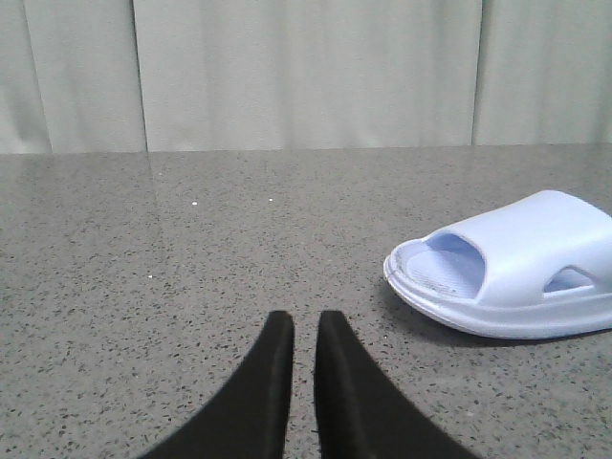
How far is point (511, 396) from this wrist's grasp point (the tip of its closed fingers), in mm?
155

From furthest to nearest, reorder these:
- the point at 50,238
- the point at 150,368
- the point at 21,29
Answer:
1. the point at 21,29
2. the point at 50,238
3. the point at 150,368

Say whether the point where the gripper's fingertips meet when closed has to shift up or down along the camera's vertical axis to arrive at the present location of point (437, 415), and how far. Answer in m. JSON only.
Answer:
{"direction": "down", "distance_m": 0.059}

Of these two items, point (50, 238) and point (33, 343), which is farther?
point (50, 238)

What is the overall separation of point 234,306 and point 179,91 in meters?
0.40

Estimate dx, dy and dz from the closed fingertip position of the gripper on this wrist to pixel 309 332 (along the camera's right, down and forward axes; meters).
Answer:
(0.002, 0.037, 0.154)

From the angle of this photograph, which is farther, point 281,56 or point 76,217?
point 281,56

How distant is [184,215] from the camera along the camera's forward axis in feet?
1.42

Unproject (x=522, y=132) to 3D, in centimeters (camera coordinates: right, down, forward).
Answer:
(30.1, -10.9, 66.2)

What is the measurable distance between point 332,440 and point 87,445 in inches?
6.41

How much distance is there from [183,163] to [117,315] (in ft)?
1.05

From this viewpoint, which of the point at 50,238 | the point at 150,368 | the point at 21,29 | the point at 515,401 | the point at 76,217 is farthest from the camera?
the point at 21,29

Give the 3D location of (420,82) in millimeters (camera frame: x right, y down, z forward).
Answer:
(153, -172, 636)

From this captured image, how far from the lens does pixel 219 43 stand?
0.59 m

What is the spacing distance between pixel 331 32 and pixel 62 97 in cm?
35.4

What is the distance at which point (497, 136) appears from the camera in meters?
0.66

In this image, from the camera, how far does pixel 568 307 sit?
0.26m

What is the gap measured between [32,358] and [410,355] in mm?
200

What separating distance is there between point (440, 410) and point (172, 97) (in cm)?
51.7

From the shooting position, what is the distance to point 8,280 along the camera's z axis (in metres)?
0.33

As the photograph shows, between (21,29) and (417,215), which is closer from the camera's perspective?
(417,215)

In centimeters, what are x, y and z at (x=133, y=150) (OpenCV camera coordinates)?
(-23.4, -8.1, 63.8)

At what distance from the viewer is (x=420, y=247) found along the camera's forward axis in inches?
12.55

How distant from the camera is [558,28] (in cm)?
63.0

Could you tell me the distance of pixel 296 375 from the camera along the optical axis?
0.24m

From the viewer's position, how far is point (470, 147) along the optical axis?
25.36 inches

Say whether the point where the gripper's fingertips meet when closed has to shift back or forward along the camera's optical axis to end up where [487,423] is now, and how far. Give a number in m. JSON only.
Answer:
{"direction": "forward", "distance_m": 0.094}
